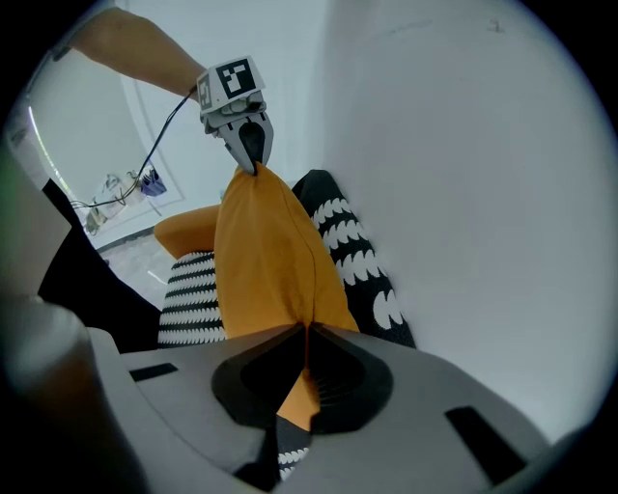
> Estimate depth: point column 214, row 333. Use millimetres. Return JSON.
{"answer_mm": 353}
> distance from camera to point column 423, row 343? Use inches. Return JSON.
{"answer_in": 4.9}
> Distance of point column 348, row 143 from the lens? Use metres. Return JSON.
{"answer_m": 0.230}
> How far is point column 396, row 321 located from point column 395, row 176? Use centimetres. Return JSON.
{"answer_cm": 17.5}
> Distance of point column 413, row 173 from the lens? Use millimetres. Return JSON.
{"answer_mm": 123}
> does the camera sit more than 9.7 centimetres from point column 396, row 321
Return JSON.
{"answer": true}
